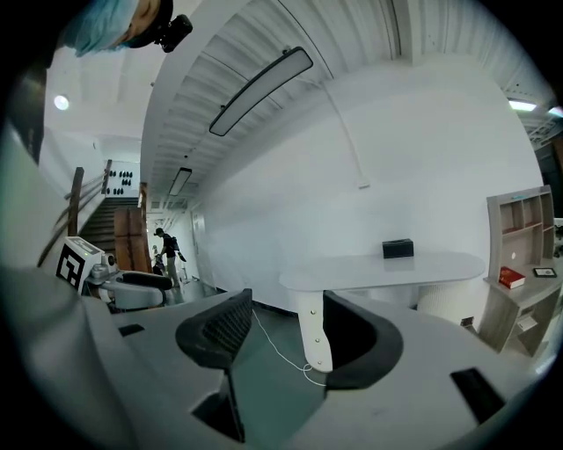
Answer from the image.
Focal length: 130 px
The point at (209,259) sits 2.61m from the camera.
The depth at the point at (180,270) is 3.77m.
Measured from the camera, the point at (206,293) is 2.41m away.
The point at (208,161) sits 2.13m from the camera.
Of the column at (312,330) and the point at (208,201), the one nearer the lens is the column at (312,330).
